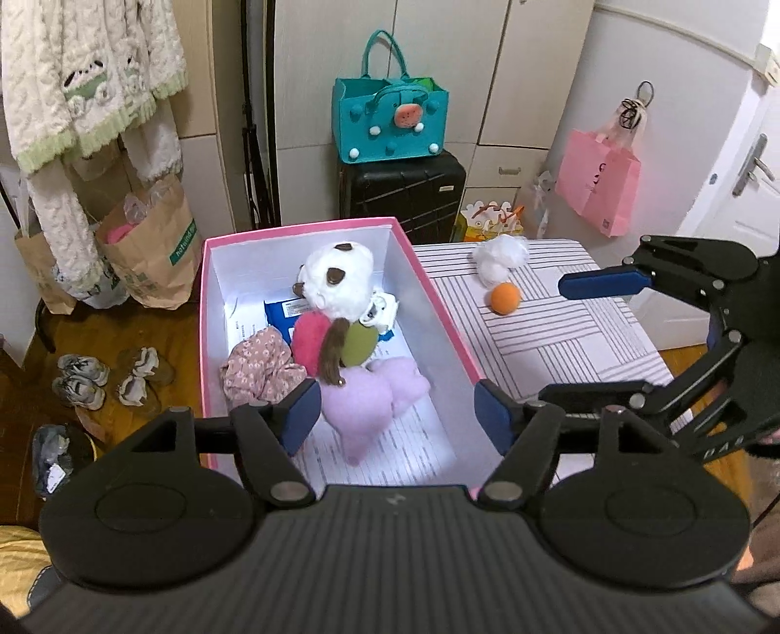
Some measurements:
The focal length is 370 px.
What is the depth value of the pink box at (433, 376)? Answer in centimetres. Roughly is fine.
Roughly 35 centimetres from the viewpoint.

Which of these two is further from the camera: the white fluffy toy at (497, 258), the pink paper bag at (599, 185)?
The pink paper bag, by depth.

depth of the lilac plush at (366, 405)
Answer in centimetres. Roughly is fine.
I'd say 32 centimetres.

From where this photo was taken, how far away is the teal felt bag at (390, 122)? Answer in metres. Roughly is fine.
Around 0.86 metres.

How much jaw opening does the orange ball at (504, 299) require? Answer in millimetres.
Just about 44 millimetres.

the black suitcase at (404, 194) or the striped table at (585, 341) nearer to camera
I'd say the striped table.

